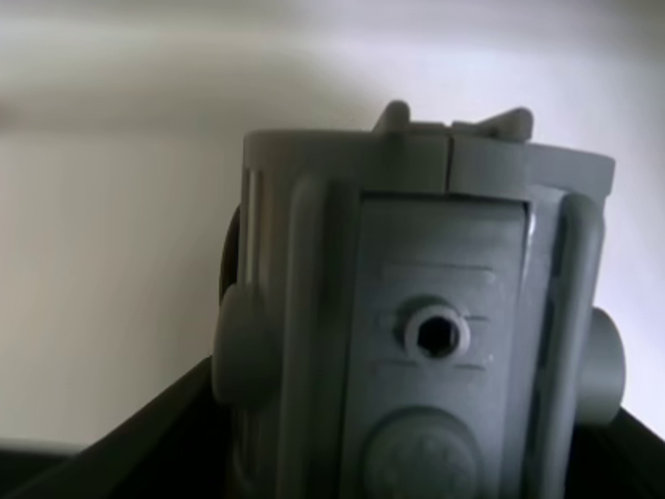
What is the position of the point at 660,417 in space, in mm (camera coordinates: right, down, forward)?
(90, 46, 140)

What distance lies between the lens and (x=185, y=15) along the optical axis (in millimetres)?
170

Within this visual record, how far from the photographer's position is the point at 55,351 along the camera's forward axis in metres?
0.144

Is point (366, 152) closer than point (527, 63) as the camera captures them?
Yes

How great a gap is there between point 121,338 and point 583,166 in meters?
0.125

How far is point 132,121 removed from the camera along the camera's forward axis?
161 mm

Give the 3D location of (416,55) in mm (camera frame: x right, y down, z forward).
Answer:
(27, -63, 167)

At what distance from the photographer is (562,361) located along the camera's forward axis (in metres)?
0.064

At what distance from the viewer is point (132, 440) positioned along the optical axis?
0.069 metres

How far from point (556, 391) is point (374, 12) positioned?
14.5cm

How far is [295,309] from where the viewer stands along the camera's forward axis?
0.212 ft

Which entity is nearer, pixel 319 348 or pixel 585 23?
pixel 319 348

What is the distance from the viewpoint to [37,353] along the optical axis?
0.471ft

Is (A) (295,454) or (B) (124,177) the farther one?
(B) (124,177)

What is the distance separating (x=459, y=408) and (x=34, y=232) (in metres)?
0.136

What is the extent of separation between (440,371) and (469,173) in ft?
0.079

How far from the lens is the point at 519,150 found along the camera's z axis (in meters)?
0.061
